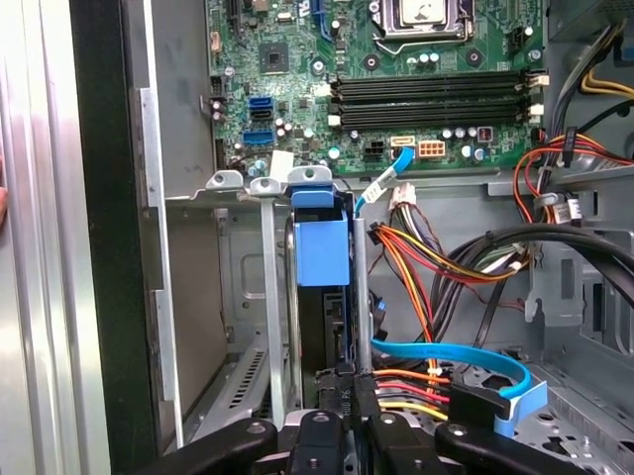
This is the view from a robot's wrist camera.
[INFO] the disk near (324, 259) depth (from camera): 0.160 m.
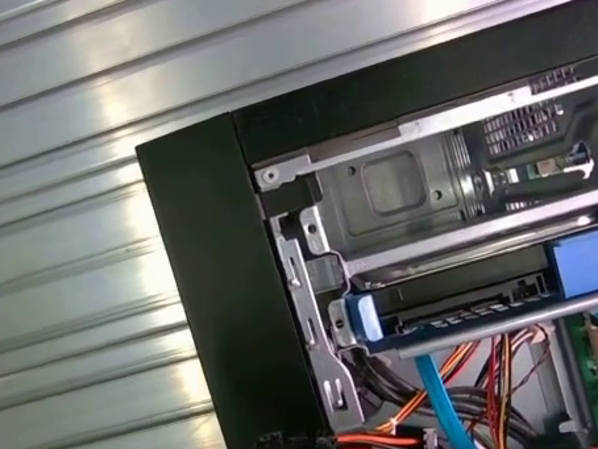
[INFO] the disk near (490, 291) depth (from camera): 0.197 m.
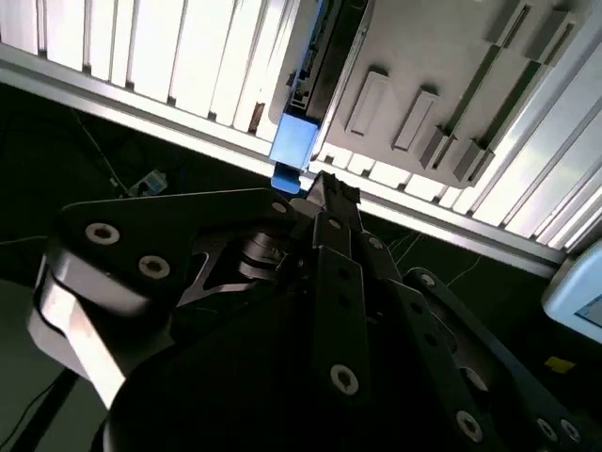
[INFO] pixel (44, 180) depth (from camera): 1.351 m.
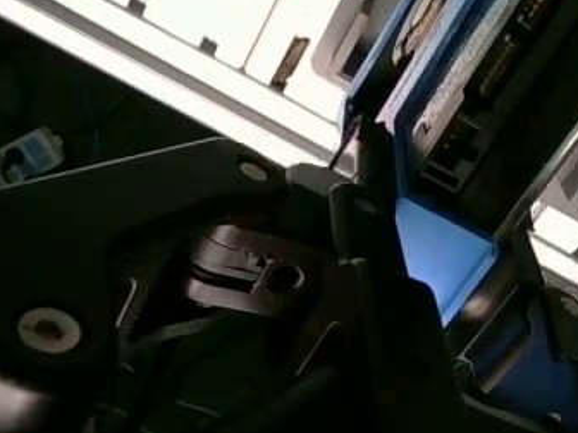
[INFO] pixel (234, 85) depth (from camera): 0.368 m.
